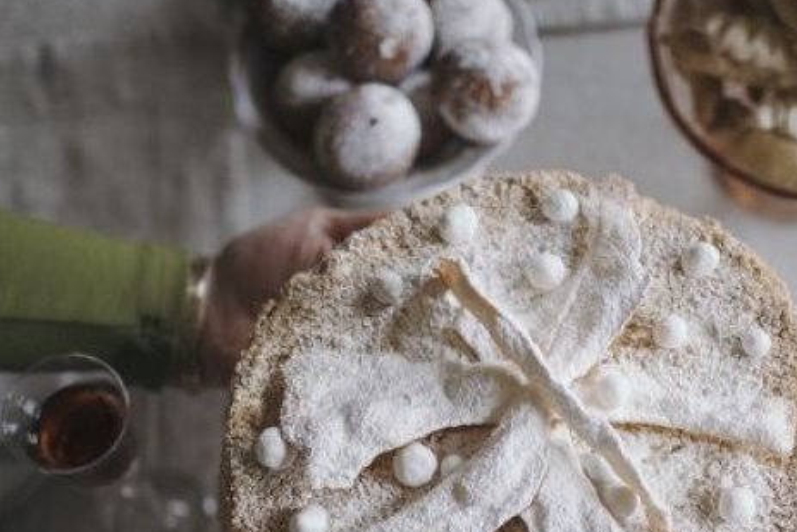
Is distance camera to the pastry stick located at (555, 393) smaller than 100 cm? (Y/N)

Y

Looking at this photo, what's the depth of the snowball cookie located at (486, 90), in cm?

The depth is 72.9 cm.

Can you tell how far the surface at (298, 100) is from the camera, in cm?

Its depth is about 75.5 cm.

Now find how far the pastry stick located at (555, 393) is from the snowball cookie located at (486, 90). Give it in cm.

approx 21.5 cm

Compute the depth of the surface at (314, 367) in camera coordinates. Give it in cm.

61.4 cm, roughly.

